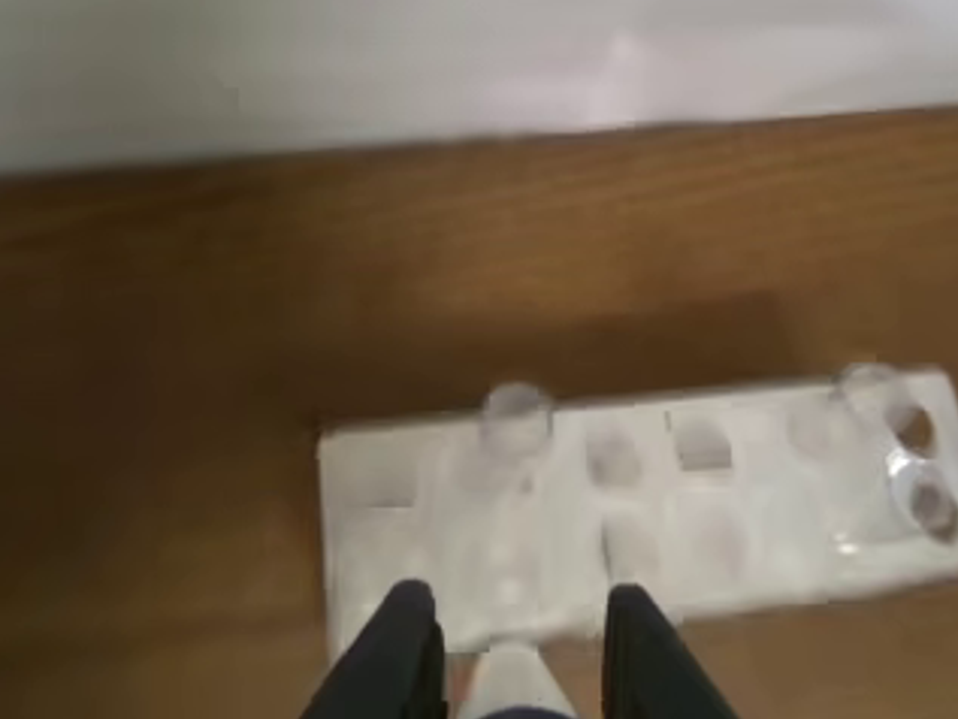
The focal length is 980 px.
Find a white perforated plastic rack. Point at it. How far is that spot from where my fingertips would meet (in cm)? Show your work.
Where the fingertips would meet: pixel (521, 642), depth ≈ 9.7 cm
White perforated plastic rack: pixel (769, 493), depth ≈ 25.4 cm
Forward = object depth − fingertip depth = 25.4 − 9.7 = 15.7 cm
Right of the fingertips ≈ 6.5 cm
Down from the fingertips ≈ 1.9 cm
Distance = √(forward² + right² + down²) = √(15.7² + 6.5² + 1.9²) = 17.1 cm
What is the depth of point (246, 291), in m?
0.353
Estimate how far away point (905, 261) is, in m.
0.392
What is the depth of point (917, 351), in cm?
37.7
